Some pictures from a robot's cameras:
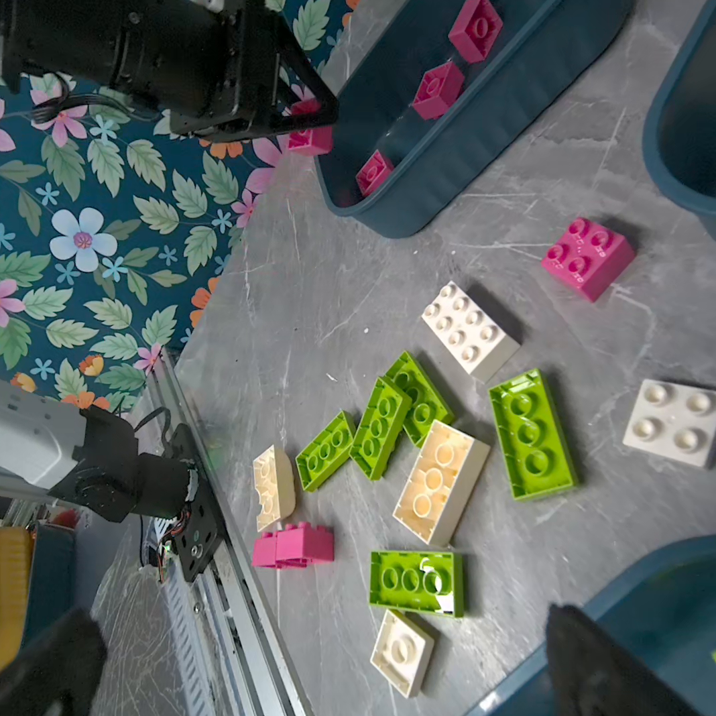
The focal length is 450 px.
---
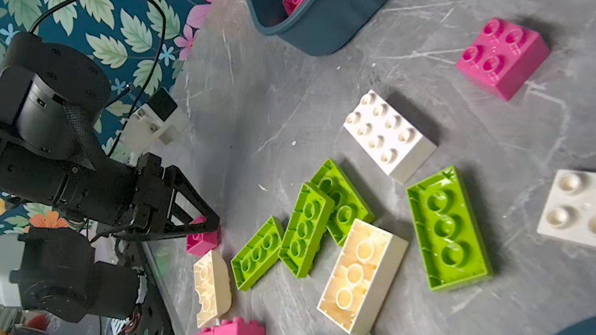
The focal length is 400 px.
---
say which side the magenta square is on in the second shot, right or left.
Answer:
right
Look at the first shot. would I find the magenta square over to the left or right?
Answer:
right
